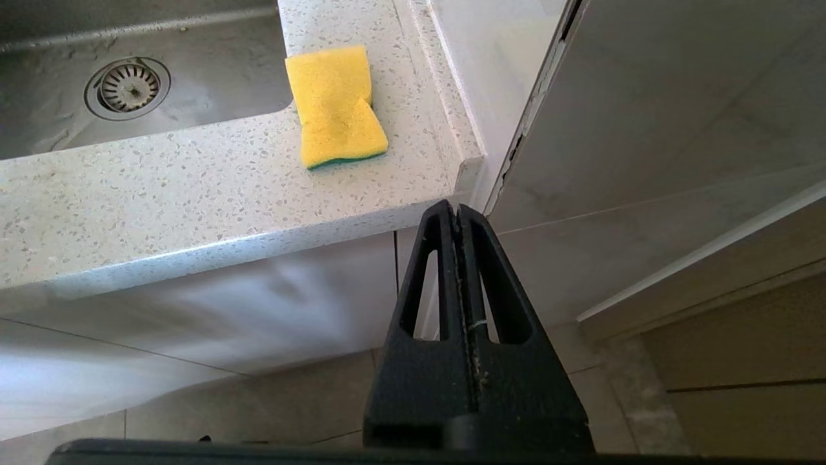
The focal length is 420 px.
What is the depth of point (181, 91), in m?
0.606
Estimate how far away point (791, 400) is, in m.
0.748
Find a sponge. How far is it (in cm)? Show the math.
Pixel: (336, 106)
Edges: (297, 113), (371, 99)
Size in pixels = √((371 - 297)² + (113 - 99)²) = 75 px
Physical size ≈ 5.5 cm
Distance = focal length × physical size / size in pixels = 420 × 5.5 / 75 = 30.8 cm
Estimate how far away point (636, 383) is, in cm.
118.9
